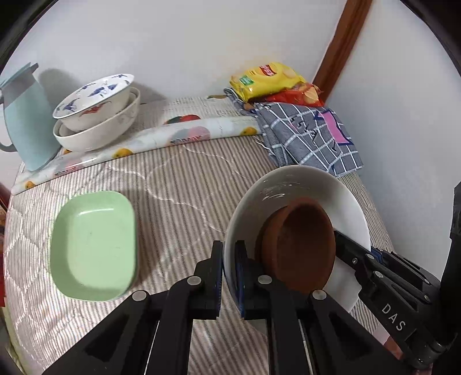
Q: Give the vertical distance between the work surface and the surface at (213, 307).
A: Around 6.1 inches.
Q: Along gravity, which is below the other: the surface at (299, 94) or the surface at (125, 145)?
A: The surface at (125, 145).
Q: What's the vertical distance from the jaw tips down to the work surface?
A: Around 4.2 inches.
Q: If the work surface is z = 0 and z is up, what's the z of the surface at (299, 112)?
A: Around 2.9 inches.
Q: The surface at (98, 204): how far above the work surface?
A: Around 1.0 inches.
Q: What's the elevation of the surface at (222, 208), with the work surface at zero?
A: Around 0.0 inches.
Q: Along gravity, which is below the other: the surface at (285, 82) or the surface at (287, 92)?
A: The surface at (287, 92).
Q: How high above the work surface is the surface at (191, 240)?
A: Around 0.0 inches.
